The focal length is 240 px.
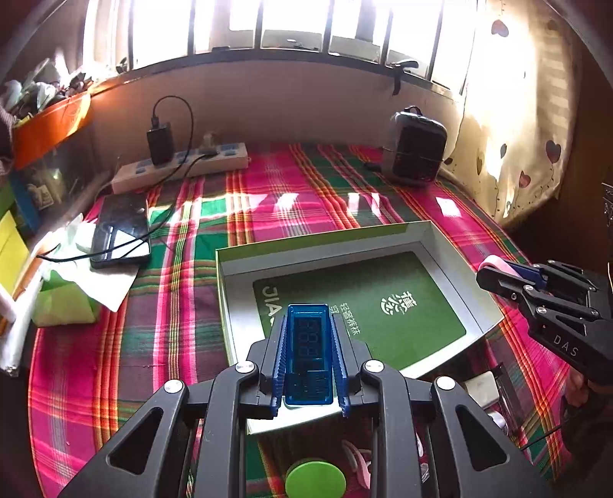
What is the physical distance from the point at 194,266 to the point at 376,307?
0.181 m

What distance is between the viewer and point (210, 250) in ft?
0.773

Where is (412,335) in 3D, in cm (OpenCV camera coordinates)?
(9.6, 6.8, 19.0)

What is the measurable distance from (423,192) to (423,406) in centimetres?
42.1

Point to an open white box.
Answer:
[230,307]

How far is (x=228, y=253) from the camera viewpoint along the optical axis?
199 mm

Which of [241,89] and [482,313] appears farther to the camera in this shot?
[241,89]

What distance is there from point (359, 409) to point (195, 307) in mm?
173

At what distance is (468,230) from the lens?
1.079ft

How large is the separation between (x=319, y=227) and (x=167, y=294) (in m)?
0.186

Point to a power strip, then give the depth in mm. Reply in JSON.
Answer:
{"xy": [184, 169], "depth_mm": 337}

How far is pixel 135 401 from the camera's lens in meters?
0.124

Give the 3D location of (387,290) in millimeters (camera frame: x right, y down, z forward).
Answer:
(81, 30, 223)

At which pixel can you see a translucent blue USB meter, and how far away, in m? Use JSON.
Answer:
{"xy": [308, 354], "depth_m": 0.106}

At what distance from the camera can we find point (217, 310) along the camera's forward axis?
19.2 centimetres

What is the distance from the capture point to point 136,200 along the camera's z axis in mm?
275

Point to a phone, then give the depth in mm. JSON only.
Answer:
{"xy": [120, 232], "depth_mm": 216}

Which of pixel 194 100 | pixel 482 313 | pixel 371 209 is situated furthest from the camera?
pixel 194 100

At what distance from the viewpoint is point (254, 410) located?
0.205ft

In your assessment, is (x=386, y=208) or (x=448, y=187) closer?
(x=386, y=208)

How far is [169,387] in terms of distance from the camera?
0.061 meters
